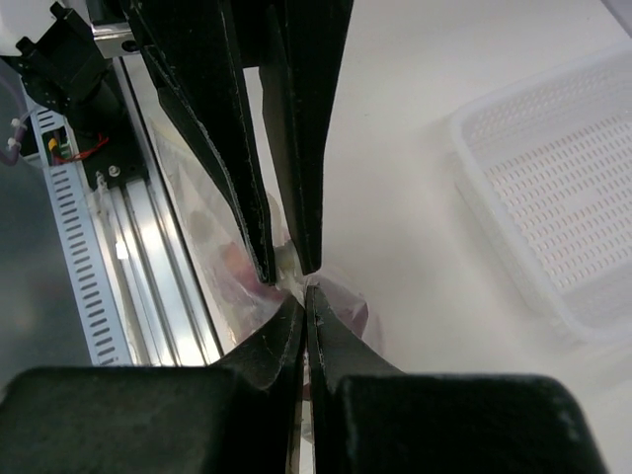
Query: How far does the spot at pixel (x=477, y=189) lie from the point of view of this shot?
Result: 14.8 inches
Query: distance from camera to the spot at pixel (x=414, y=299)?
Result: 17.4 inches
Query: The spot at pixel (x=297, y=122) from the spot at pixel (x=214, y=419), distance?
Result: 3.2 inches
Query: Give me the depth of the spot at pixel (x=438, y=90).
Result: 20.9 inches
